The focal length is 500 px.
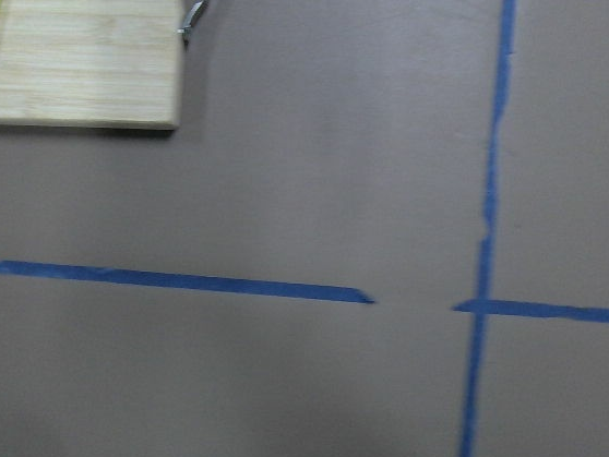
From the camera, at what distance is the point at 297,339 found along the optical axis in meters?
0.353

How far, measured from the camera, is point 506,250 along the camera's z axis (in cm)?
35.3

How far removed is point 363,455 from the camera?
13.81 inches

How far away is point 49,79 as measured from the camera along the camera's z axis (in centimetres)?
34.1

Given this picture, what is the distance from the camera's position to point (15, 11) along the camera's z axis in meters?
0.344

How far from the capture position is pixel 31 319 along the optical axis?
35.4 centimetres

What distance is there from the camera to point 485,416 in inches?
13.81

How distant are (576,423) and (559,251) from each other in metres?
0.119

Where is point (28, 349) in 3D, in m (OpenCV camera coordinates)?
(-0.192, 0.084, 0.354)

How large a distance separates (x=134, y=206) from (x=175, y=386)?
0.129 meters

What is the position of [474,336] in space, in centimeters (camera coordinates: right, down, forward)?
(11.8, 7.5, 35.2)

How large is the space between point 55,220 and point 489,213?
1.001 feet

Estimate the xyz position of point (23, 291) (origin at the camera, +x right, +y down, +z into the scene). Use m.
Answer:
(-0.197, 0.044, 0.355)

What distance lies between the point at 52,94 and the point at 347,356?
270mm

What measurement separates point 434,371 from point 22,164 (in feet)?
1.064

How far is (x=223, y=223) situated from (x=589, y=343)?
0.881 feet

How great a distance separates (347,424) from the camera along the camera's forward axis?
1.152 feet

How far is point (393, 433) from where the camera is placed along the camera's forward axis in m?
0.351
